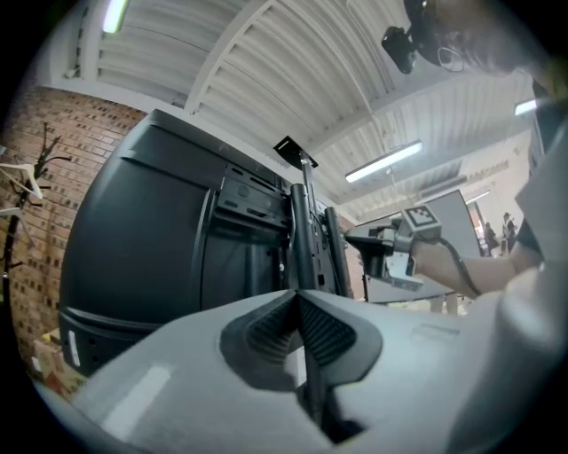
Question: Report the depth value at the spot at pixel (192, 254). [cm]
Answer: About 22.8 centimeters from the camera.

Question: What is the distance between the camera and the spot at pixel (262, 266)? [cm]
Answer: It's 32.0 centimeters away.

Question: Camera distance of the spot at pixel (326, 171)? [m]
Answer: 2.016 meters.

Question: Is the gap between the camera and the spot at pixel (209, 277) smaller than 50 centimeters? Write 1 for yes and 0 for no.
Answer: 1

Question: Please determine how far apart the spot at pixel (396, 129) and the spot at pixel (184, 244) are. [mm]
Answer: roughly 2305 millimeters

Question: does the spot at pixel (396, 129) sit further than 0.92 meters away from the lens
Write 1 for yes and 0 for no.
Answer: 1

